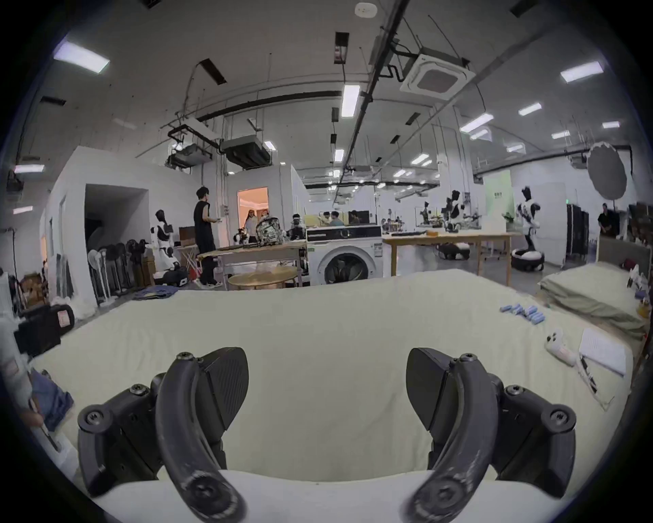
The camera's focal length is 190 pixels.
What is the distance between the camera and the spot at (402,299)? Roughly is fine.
0.7 m
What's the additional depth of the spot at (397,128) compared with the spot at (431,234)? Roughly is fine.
5.4 m
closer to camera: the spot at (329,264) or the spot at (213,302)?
the spot at (213,302)
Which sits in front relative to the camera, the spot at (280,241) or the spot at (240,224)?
the spot at (280,241)
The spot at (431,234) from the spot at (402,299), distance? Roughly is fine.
1.1 m
